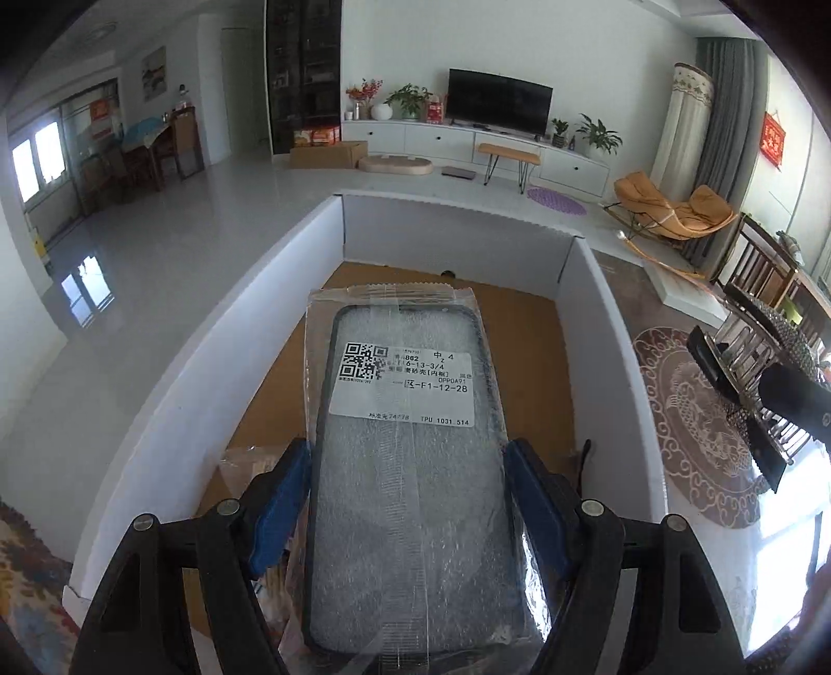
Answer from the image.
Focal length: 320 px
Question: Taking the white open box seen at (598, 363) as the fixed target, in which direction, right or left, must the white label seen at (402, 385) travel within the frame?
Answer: right

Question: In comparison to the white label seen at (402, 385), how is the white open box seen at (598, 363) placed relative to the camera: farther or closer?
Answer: farther

